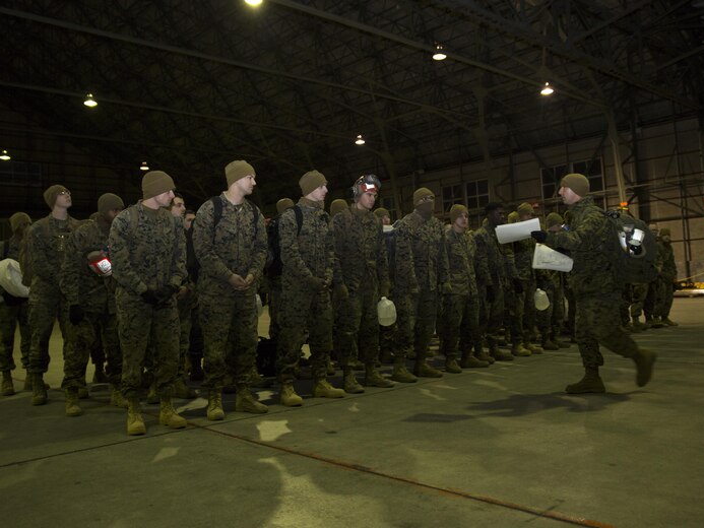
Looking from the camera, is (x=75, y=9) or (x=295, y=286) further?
(x=75, y=9)

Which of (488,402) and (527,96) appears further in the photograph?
(527,96)

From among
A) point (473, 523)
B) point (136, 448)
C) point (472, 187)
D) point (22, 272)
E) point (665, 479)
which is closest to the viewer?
point (473, 523)

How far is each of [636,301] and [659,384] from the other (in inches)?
229

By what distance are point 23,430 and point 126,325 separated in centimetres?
125

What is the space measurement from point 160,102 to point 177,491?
88.7ft

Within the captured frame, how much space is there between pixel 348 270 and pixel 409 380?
1.43 metres

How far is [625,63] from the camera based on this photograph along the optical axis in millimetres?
21364

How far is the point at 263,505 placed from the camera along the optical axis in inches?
110

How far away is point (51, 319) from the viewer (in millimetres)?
5668

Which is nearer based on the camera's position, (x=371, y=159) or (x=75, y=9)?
(x=75, y=9)

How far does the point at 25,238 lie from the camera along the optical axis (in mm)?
5763

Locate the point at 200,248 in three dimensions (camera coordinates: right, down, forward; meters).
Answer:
(-1.27, -0.13, 4.78)

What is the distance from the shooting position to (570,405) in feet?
15.8

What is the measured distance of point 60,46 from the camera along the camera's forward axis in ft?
77.5

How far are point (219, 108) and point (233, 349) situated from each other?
23.6 meters

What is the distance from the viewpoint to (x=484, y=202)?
88.8 feet

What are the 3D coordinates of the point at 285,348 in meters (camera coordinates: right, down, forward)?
(-0.61, 0.78, 5.28)

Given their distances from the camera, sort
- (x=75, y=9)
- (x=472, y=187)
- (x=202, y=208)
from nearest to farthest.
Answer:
(x=202, y=208) < (x=75, y=9) < (x=472, y=187)

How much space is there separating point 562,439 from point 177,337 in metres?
2.96

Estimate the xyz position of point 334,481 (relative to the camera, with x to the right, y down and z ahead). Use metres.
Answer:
(-0.09, 1.17, 3.08)

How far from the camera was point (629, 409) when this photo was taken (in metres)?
4.59

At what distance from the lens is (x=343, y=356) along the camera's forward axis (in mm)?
5722
